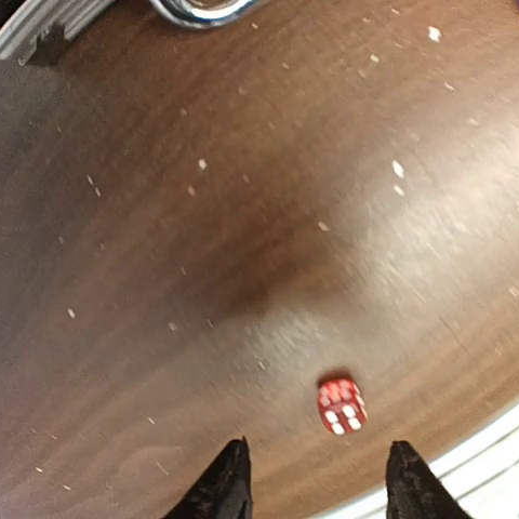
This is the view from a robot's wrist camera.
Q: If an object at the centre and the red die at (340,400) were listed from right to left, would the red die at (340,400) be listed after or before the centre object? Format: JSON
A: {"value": "before"}
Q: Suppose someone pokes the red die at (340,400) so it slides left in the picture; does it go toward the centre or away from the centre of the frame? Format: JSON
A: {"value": "toward the centre"}
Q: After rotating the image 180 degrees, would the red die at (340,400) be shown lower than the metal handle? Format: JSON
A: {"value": "no"}
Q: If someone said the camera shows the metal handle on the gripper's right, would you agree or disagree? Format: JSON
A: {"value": "disagree"}
